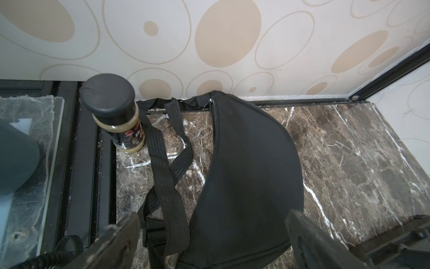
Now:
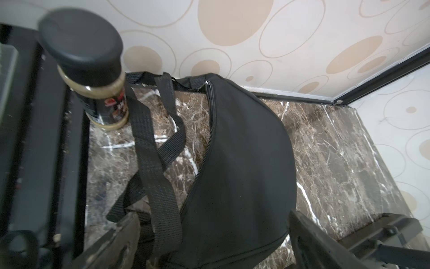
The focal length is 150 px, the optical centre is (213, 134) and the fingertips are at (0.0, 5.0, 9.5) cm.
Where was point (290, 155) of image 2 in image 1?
[295, 159]
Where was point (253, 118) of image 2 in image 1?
[255, 128]
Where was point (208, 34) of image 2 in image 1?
[206, 60]
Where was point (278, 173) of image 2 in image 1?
[282, 179]
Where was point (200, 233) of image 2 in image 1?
[209, 237]
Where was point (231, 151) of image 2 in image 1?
[234, 161]
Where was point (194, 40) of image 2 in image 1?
[195, 67]
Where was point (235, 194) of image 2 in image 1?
[239, 201]
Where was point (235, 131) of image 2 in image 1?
[237, 142]
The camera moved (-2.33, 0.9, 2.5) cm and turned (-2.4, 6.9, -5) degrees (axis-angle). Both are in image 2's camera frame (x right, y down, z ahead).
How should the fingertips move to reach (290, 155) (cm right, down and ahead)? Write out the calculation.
In image 1: (295, 159)
Lens distortion: small
Corrected for the turn = (295, 159) rotated by (2.4, -6.9, 5) degrees = (270, 157)
Disparity in x = 270 - 290 = -20 px
Pixels from centre = 270 - 213 = 57 px
Depth = (focal length * move right - pixels from centre * move ahead) / disparity = (150 * (-2.33) - 57 * 2.5) / (-20) = (-349.5 - 142.5) / (-20) = -492 / (-20) = 24.6 cm
Right of the camera ≈ 12.6 cm
Down from the camera ≈ 3.2 cm
Offset = (right, down, depth) - fingertips = (12.6, 3.2, 24.6) - (0.0, 5.0, 9.5) = (12.6, -1.8, 15.1) cm
Between the fingers? no
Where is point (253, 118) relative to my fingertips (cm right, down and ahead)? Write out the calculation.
In image 1: (255, 128)
Lens distortion: small
Corrected for the turn = (255, 128) rotated by (2.4, -6.9, 5) degrees = (237, 125)
Disparity in x = 237 - 253 = -16 px
Pixels from centre = 237 - 213 = 24 px
Depth = (focal length * move right - pixels from centre * move ahead) / disparity = (150 * (-2.33) - 24 * 2.5) / (-16) = (-349.5 - 60) / (-16) = -409.5 / (-16) = 25.6 cm
Right of the camera ≈ 6.8 cm
Down from the camera ≈ -2.5 cm
Offset = (right, down, depth) - fingertips = (6.8, -2.5, 25.6) - (0.0, 5.0, 9.5) = (6.8, -7.5, 16.1) cm
Between the fingers? no
